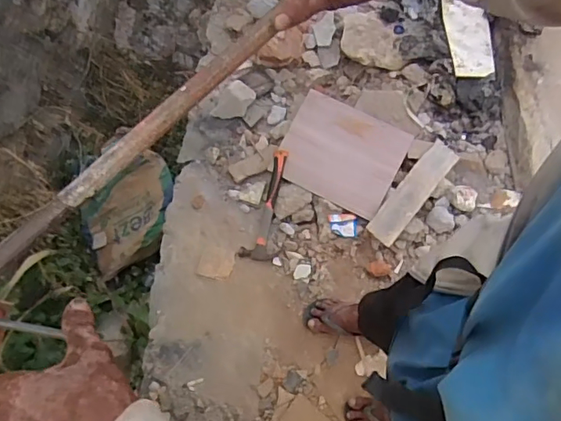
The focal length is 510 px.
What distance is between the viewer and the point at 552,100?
148.0cm

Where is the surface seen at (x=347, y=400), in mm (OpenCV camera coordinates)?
(176, 497, 1341)

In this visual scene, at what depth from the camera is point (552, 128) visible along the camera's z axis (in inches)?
56.43

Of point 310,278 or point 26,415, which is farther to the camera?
point 310,278

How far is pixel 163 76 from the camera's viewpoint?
2209mm

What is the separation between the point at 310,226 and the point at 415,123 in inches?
17.60

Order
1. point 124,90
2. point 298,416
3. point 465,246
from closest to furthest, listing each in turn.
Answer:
point 465,246
point 298,416
point 124,90

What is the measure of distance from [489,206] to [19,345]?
4.930 feet

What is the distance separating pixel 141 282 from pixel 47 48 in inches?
35.92

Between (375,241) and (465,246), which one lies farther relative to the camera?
(375,241)

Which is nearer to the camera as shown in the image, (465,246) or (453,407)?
(453,407)

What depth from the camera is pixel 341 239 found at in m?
1.511

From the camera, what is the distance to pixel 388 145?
5.004ft

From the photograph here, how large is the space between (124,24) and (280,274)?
1478 mm

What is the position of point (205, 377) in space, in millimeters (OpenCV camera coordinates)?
(-201, 446, 1366)

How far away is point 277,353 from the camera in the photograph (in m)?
1.409

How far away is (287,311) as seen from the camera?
1.459m

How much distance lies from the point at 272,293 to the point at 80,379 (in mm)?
1132

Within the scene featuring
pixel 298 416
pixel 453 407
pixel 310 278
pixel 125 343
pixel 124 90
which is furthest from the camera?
pixel 124 90

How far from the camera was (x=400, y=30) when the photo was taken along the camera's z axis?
1.591 meters

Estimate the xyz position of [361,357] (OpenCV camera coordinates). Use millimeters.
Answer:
(218, 397, 1385)

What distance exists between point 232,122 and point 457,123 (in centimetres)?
69.8

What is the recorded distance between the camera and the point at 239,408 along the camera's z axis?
4.401ft
